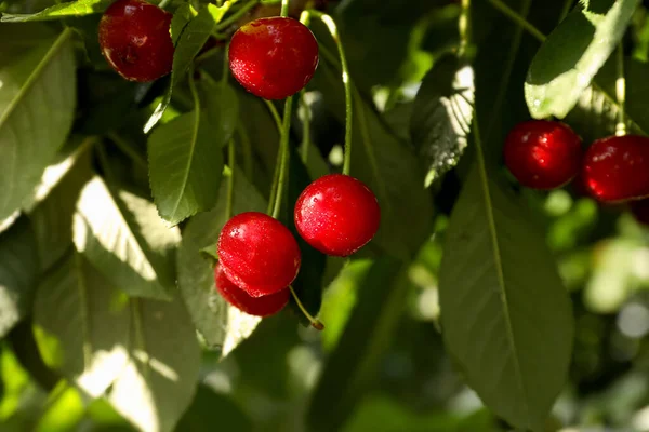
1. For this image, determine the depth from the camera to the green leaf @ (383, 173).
33.2 cm
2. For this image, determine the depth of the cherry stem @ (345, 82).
28.8 cm
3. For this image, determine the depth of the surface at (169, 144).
28.9 cm
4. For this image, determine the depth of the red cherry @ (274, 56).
26.6 cm
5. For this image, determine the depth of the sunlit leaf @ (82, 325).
35.2 cm
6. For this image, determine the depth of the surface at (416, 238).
33.2 cm
